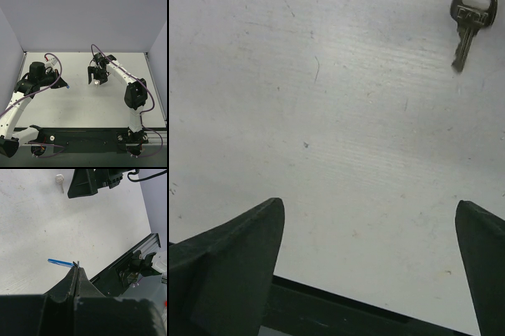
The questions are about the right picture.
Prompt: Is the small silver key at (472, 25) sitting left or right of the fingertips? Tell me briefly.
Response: From what I can see, right.

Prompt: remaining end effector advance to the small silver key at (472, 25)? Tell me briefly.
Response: 10.1 cm or so.

